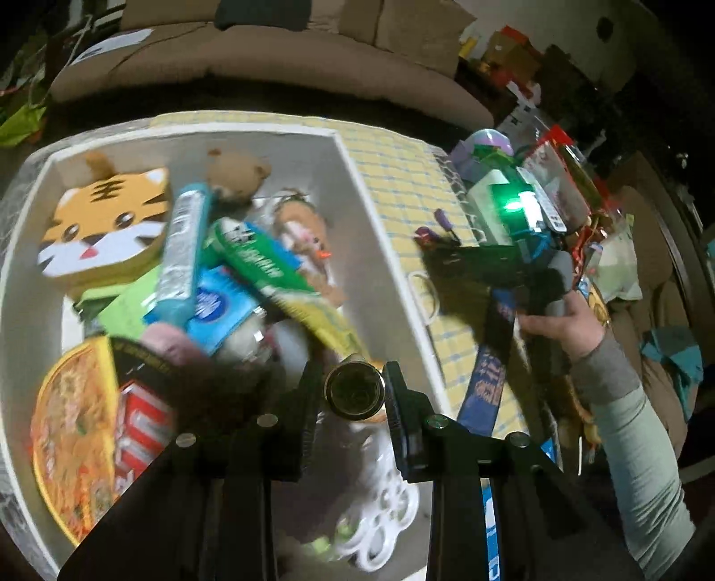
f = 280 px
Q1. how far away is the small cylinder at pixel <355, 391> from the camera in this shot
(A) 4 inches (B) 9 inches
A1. (A) 4 inches

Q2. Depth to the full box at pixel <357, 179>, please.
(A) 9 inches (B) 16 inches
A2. (A) 9 inches

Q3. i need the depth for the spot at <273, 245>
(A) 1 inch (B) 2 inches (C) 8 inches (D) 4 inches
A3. (C) 8 inches

